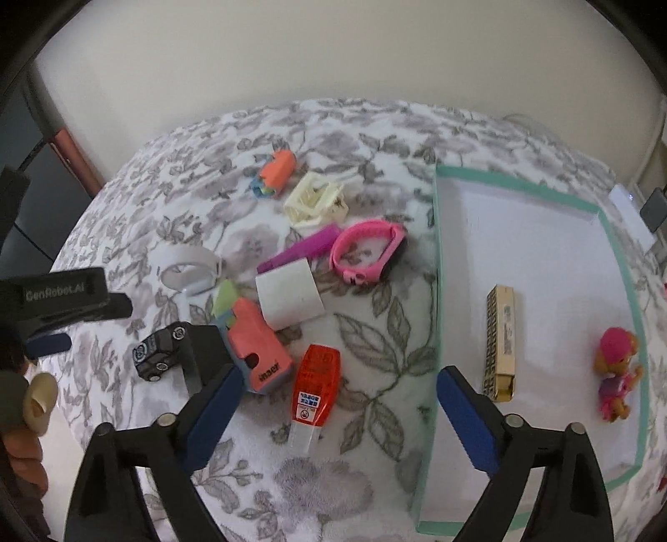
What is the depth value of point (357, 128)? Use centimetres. Somewhere near 31.8 cm.
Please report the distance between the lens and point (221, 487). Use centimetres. It's about 13.8 cm away.
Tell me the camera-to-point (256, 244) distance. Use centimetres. Maybe 23.7 cm.
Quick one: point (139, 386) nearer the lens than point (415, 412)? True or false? False
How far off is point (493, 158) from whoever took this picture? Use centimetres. Approximately 25.8 cm.
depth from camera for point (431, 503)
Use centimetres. The depth is 11.8 cm.
